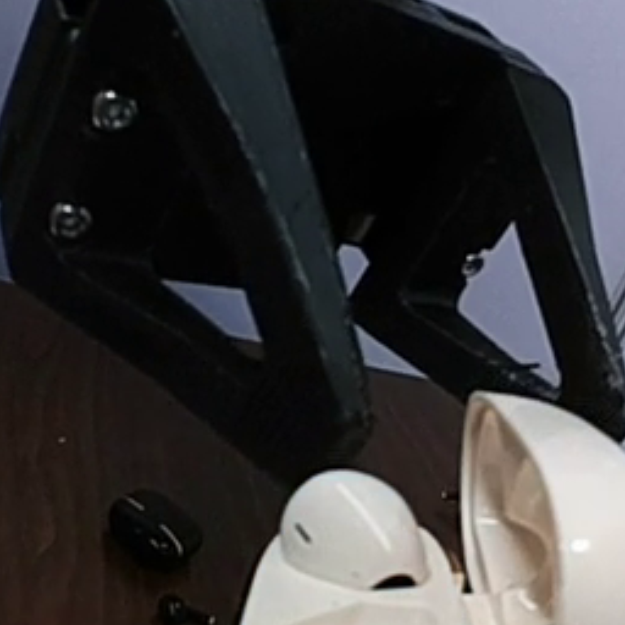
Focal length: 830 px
How much jaw opening does the white earbud require?
Answer:
Around 1.5 cm across.
how far apart the white earbud seen at (350, 528) and the lid seen at (572, 538)
Answer:
2.4 cm or so.
